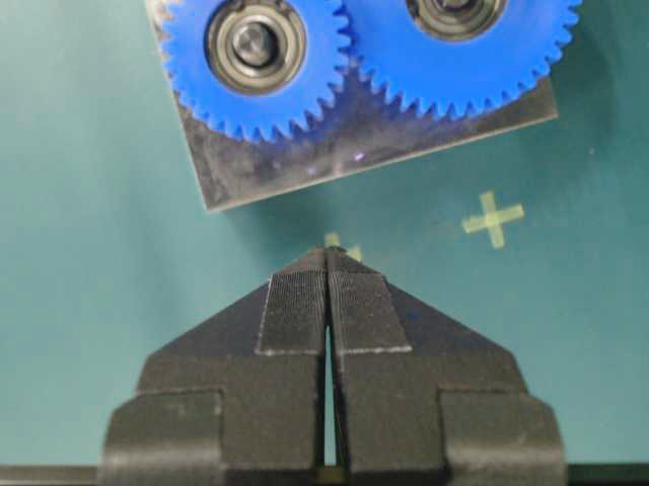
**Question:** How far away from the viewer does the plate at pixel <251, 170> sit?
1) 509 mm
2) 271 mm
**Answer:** 2

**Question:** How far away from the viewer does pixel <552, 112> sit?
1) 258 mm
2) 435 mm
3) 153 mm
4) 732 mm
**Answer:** 1

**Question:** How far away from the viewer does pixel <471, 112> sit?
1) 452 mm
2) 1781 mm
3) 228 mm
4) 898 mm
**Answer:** 3

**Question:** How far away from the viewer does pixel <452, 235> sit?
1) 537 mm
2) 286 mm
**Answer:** 2

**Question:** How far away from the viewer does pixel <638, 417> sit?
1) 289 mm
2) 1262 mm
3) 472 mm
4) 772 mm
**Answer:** 1

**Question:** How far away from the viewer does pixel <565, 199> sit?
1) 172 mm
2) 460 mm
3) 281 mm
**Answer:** 3

